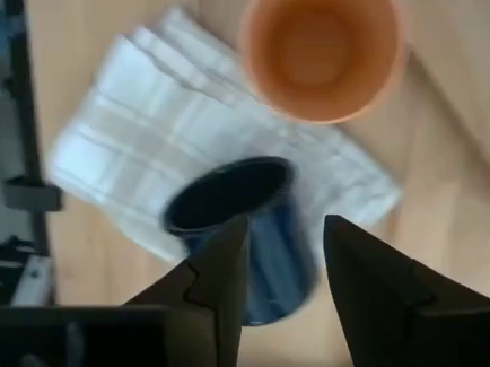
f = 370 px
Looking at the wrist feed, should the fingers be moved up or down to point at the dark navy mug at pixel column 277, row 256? down
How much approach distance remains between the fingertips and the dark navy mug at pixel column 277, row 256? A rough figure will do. 10 centimeters
